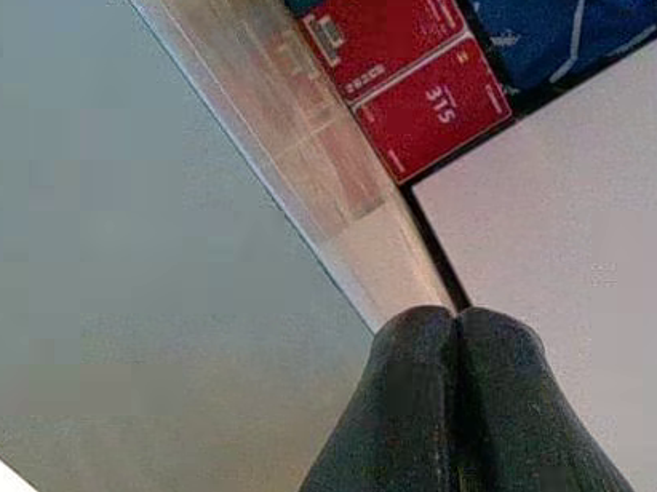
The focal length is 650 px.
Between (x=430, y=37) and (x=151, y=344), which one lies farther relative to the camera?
(x=430, y=37)

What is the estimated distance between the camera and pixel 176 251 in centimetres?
13.7

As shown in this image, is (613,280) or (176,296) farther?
(613,280)

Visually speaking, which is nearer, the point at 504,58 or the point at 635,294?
the point at 635,294

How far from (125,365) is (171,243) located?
0.03 m

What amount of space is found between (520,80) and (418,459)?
74.7cm

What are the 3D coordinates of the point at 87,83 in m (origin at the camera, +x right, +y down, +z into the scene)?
(-0.044, -0.030, 0.126)

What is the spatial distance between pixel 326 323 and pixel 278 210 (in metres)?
0.03

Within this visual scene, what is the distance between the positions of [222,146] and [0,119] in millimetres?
41

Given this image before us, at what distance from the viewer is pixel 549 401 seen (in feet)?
0.22

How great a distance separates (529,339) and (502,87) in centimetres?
72.2

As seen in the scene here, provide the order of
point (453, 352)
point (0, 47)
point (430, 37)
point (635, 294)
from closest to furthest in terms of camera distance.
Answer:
1. point (453, 352)
2. point (0, 47)
3. point (635, 294)
4. point (430, 37)

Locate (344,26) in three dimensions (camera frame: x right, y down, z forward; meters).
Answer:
(0.018, -0.225, 0.687)

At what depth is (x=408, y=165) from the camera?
2.431 feet

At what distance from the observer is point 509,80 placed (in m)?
0.75

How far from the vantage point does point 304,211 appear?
140 millimetres

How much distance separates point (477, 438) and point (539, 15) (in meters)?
0.72

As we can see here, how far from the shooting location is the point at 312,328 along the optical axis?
0.464 feet

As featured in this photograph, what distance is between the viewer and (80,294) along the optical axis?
142 mm

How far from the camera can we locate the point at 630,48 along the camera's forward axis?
2.278ft

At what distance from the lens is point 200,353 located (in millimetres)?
146

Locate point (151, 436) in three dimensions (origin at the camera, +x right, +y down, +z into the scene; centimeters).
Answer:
(-4.1, 4.5, 15.5)

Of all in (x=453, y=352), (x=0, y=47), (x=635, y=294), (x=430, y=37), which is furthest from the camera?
(x=430, y=37)
